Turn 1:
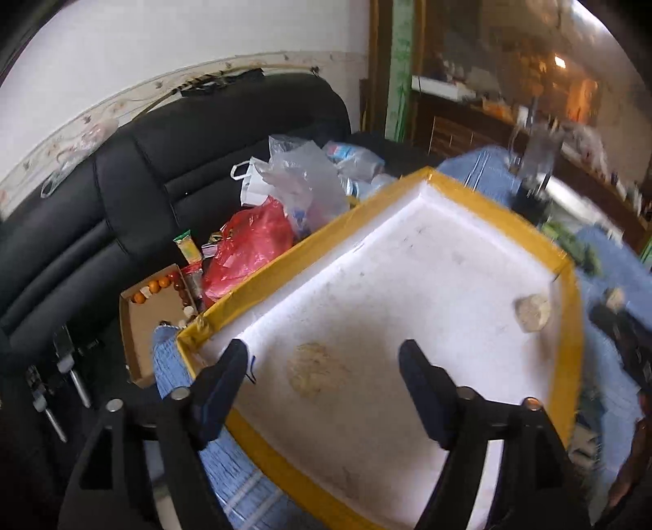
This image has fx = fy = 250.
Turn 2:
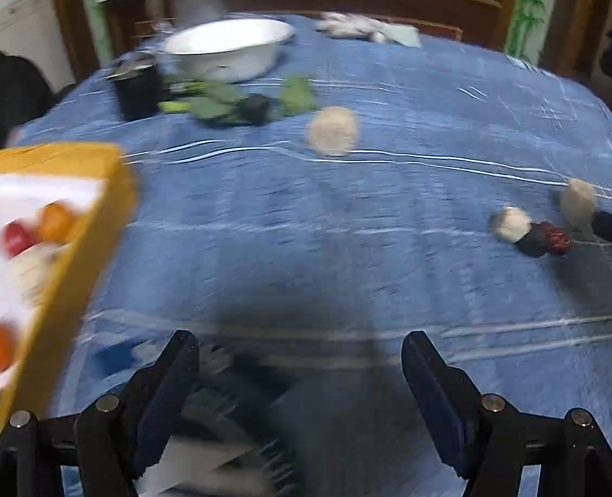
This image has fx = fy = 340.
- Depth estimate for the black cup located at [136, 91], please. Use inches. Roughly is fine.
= 10
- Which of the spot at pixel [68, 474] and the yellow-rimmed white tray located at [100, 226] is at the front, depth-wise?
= spot at pixel [68, 474]
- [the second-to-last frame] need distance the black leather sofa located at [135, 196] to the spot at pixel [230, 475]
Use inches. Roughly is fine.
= 27
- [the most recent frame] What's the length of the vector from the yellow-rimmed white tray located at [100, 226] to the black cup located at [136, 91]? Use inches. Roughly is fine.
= 6
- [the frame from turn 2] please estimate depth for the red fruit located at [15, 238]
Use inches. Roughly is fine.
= 6
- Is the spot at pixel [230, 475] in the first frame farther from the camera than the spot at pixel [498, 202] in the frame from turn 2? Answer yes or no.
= no
